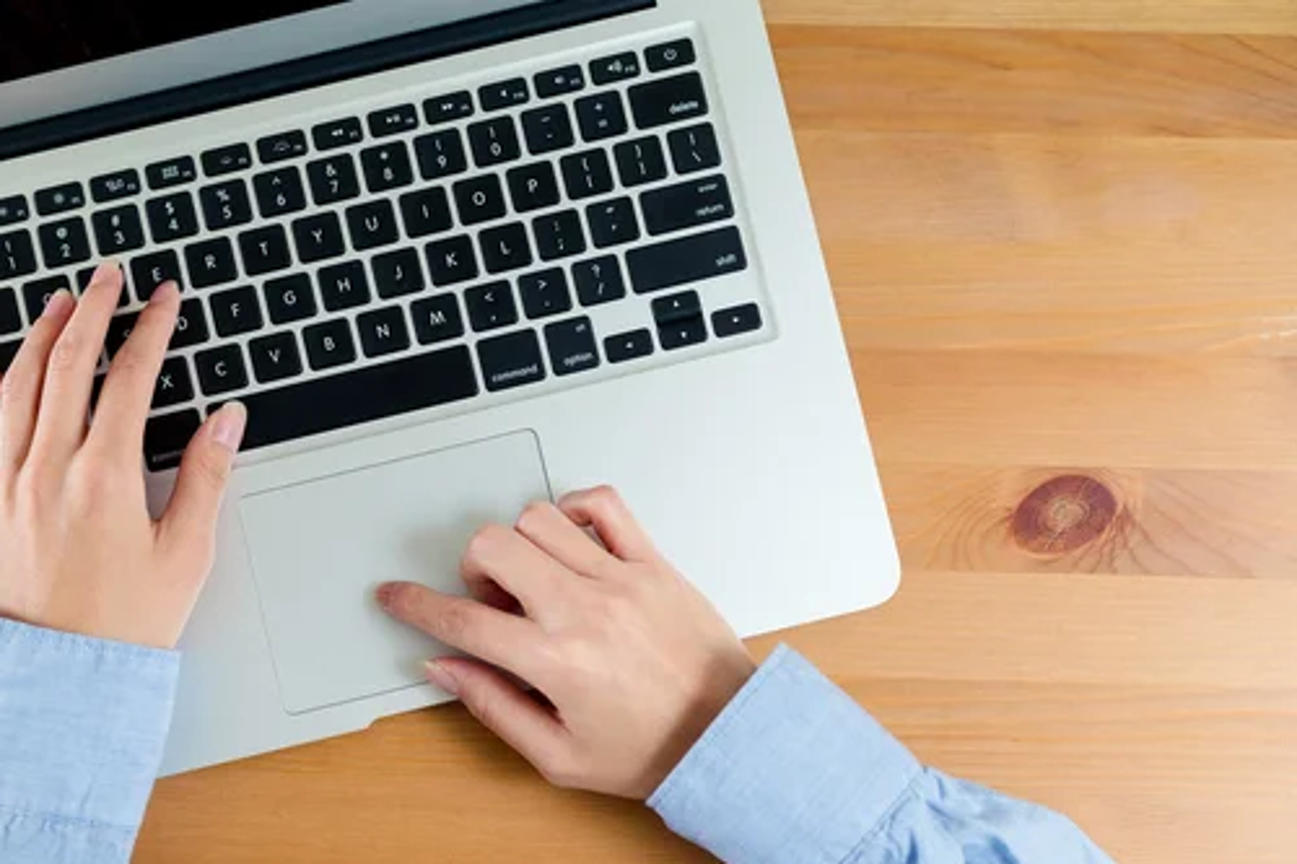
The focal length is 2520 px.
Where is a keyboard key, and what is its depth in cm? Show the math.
Location: (359, 398)
Edge pixels: (250, 424), (473, 369)
Span in the image = sqrt((473 - 250)^2 + (424 - 369)^2) = 230 px
True span ≈ 7.9 cm
Depth = focal length * true span / span in the image = 2520 * 7.9 / 230 = 86.6 cm
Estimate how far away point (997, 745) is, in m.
0.878
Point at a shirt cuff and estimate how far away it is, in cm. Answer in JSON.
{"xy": [35, 720], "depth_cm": 83.4}
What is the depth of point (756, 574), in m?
0.865
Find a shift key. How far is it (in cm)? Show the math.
Location: (686, 260)
Edge pixels: (631, 273), (743, 247)
Span in the image = sqrt((743 - 631)^2 + (273 - 247)^2) = 115 px
True span ≈ 3.9 cm
Depth = focal length * true span / span in the image = 2520 * 3.9 / 115 = 85.5 cm
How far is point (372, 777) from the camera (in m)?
0.873
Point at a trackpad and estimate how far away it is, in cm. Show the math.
Location: (372, 551)
Edge pixels: (273, 655), (533, 434)
Span in the image = sqrt((533 - 273)^2 + (655 - 434)^2) = 341 px
True span ≈ 11.6 cm
Depth = focal length * true span / span in the image = 2520 * 11.6 / 341 = 85.7 cm
